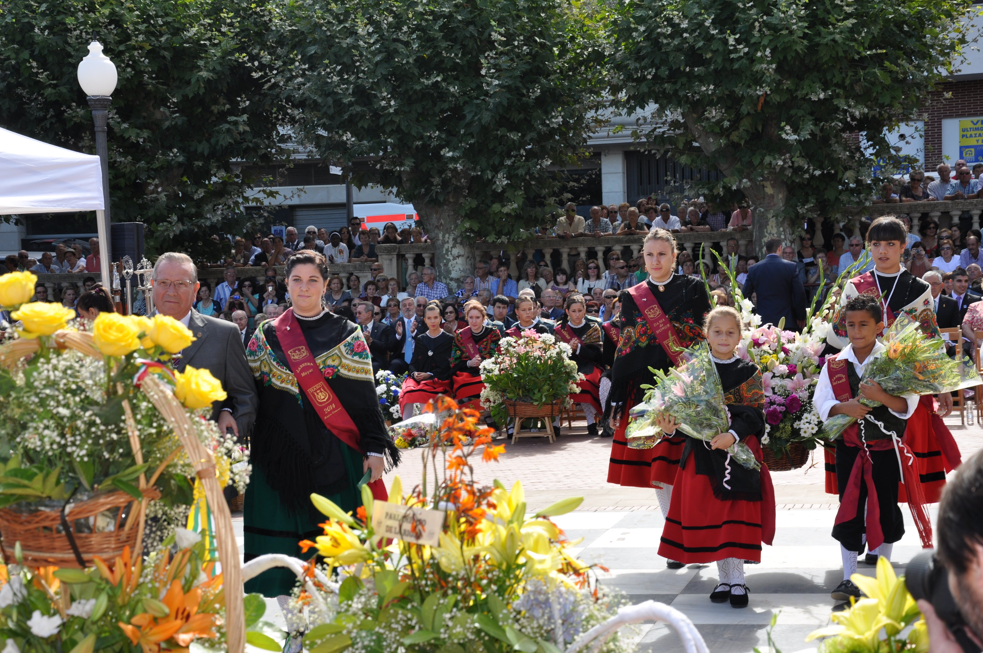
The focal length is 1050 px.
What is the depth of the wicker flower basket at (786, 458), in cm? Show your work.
Endpoints: (762, 460), (808, 454)
Actual size ≈ 25.8 cm
Apparent size = sqrt((808 - 762)^2 + (460 - 454)^2) = 46 px
Depth = focal length * actual size / apparent size = 1050 * 25.8 / 46 = 588.9 cm
